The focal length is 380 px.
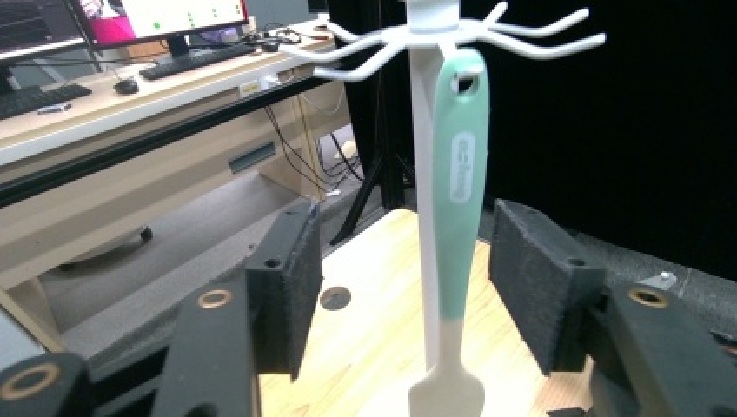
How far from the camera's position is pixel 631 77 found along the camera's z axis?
102.3cm

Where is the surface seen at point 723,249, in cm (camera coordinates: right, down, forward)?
(109.0, 12.7, 114.1)

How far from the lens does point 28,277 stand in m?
1.141

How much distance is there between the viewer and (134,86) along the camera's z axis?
1219 mm

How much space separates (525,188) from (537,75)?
0.440m

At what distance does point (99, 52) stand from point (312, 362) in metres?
1.660

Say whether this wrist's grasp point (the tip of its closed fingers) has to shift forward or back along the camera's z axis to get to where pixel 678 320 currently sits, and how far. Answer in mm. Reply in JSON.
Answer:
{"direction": "back", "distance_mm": 52}

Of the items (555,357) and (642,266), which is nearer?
(555,357)

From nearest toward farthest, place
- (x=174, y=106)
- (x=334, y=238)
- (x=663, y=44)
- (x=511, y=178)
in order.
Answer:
(x=663, y=44) → (x=174, y=106) → (x=511, y=178) → (x=334, y=238)

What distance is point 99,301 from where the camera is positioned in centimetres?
145.9

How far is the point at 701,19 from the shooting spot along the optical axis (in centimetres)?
87.4

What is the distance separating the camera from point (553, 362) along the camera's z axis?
0.079 meters

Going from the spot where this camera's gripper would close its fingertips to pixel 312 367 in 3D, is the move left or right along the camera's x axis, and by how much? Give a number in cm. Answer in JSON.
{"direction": "left", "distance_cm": 8.3}

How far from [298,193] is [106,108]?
0.966 metres

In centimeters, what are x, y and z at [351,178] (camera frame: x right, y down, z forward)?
(-8.1, -16.3, 206.8)

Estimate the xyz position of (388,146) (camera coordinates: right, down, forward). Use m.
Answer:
(0.085, -0.237, 1.466)

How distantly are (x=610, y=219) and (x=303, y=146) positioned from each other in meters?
1.260

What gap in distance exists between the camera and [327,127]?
5.815 feet

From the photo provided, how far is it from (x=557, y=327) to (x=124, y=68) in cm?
187.3

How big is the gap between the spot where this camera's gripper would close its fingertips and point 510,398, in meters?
0.416

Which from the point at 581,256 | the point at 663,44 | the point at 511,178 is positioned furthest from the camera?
the point at 511,178

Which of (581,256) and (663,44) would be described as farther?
(663,44)

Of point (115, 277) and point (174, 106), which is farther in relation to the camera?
point (115, 277)

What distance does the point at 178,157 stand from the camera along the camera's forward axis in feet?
4.381

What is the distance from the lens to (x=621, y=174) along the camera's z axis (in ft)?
3.909

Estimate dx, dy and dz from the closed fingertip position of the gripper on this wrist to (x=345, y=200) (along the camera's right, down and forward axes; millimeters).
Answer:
(-121, -43, 1802)

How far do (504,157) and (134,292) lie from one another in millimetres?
1539
